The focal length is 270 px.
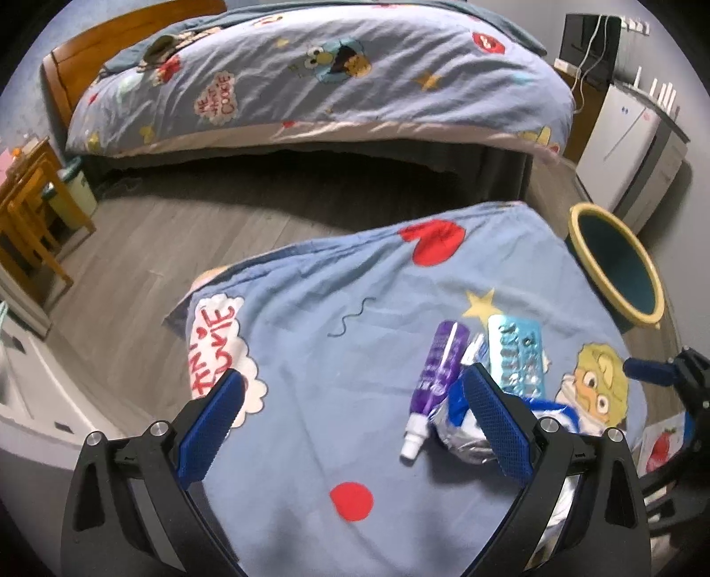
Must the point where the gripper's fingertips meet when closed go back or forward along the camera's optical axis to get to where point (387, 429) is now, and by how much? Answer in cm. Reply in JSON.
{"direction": "forward", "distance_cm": 8.0}

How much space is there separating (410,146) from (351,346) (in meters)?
0.48

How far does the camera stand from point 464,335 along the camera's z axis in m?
0.23

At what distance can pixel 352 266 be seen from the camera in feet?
0.95

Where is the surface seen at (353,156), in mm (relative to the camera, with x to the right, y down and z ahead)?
(-4, -463, 837)

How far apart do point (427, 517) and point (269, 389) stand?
0.590 feet

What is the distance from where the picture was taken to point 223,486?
0.559 ft

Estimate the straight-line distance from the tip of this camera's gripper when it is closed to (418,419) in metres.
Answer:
0.11

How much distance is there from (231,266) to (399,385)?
0.710 feet

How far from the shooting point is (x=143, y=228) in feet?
2.25

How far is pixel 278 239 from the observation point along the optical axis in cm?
64.0

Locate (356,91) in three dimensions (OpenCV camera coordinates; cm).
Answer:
(0.3, -41.5, 44.8)

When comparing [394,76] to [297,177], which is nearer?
[394,76]

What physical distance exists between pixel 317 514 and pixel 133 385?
0.53m

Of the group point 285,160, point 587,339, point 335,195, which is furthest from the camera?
point 285,160

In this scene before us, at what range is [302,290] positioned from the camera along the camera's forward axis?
0.27 meters

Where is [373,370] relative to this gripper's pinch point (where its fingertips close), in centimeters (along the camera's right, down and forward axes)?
(1.8, 3.5, 11.0)

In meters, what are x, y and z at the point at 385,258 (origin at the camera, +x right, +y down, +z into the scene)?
(0.035, -0.040, 0.300)

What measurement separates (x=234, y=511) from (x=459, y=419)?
0.671 ft

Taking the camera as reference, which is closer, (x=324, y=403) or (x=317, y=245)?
(x=324, y=403)

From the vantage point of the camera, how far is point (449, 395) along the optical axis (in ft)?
0.66

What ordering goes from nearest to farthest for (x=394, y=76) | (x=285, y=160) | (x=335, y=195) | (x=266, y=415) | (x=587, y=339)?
(x=266, y=415) < (x=587, y=339) < (x=394, y=76) < (x=335, y=195) < (x=285, y=160)

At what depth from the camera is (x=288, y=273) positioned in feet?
0.91

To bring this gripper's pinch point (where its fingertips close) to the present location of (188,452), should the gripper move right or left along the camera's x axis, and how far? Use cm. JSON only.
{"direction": "left", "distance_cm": 4.8}

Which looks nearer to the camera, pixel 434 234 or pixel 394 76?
pixel 434 234

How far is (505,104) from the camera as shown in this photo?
330 millimetres

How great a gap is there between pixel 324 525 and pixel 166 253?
746mm
